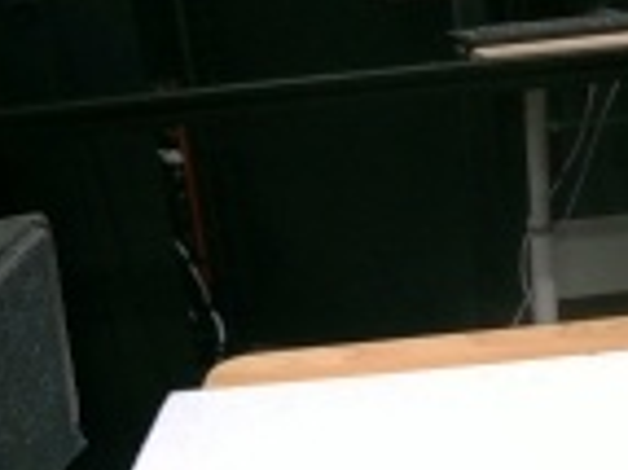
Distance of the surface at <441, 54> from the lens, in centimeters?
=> 194.5 cm
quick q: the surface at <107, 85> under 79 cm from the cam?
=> No
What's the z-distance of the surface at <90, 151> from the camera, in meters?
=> 1.519 m
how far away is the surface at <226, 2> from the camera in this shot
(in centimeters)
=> 206.3 cm
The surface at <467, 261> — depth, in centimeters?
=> 207.8 cm
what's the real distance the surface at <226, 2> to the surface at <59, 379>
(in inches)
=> 80.1 in
